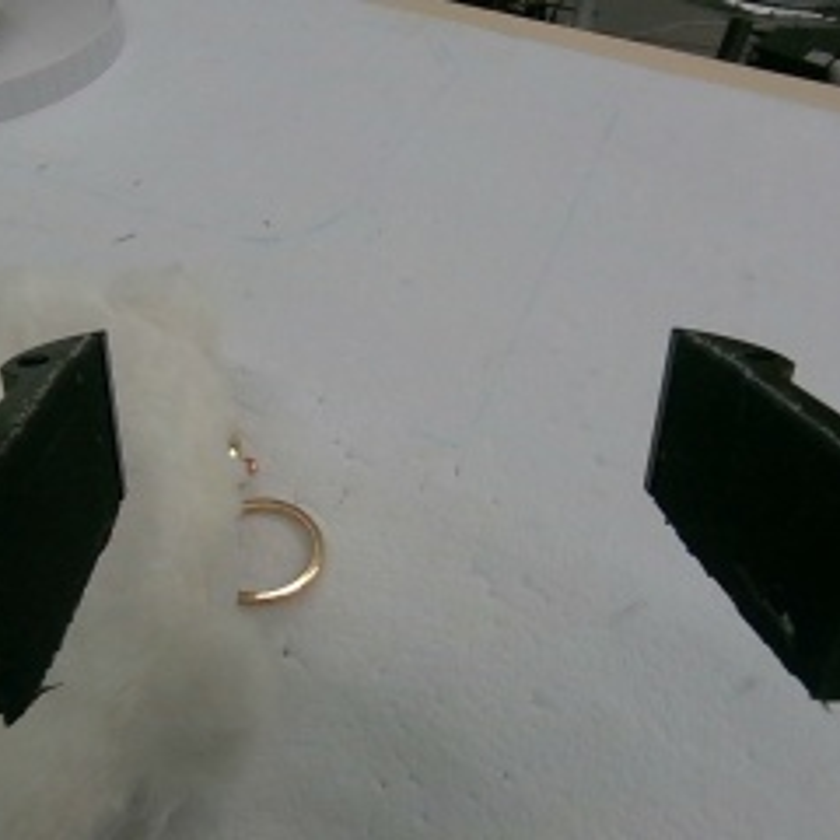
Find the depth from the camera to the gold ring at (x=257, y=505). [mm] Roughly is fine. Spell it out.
One hundred eighty-five millimetres
